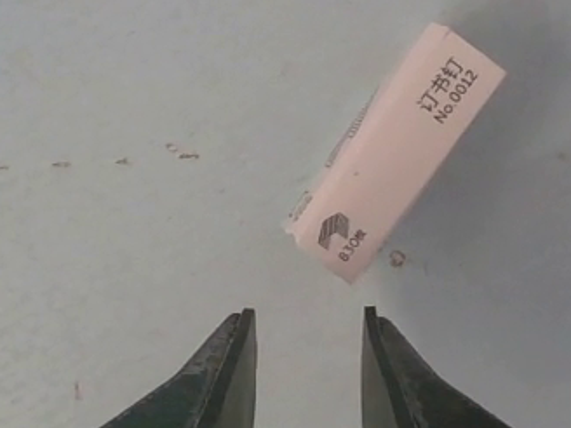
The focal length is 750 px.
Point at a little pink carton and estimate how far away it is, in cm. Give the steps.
Pixel: (394, 152)
Edge pixels: (317, 254), (469, 44)
Apparent size = √((469 − 317)² + (254 − 44)²) = 259 px
Actual size ≈ 5.2 cm
Depth = focal length × actual size / apparent size = 750 × 5.2 / 259 = 15.1 cm
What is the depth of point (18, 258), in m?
0.185
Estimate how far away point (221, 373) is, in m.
0.106
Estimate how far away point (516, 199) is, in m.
0.181
